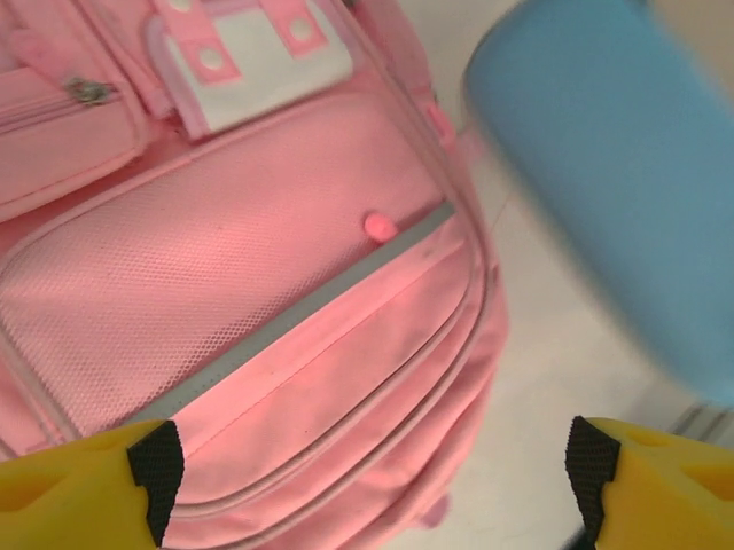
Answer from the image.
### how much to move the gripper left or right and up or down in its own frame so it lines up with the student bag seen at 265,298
0.051m left, 0.032m down

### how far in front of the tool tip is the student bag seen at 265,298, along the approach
0.120m

